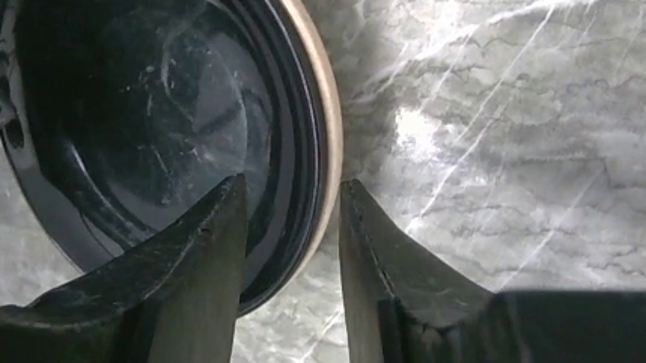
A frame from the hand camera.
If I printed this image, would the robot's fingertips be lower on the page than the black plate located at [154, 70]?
Yes.
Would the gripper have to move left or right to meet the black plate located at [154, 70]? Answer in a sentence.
I'm going with left.
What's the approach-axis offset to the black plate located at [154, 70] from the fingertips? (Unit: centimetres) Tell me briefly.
Approx. 7.1 cm.
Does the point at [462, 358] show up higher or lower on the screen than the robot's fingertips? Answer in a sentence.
The point at [462, 358] is lower in the image.
